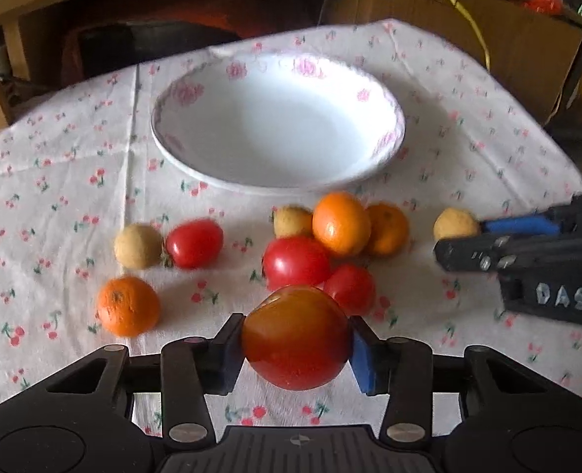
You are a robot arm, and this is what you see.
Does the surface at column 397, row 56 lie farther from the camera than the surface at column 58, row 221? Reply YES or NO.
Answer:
YES.
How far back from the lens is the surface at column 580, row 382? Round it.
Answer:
Approximately 16cm.
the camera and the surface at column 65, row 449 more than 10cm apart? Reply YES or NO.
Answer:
NO.
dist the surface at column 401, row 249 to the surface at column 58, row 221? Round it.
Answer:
Approximately 23cm.
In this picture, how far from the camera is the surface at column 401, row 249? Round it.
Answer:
Approximately 22cm.
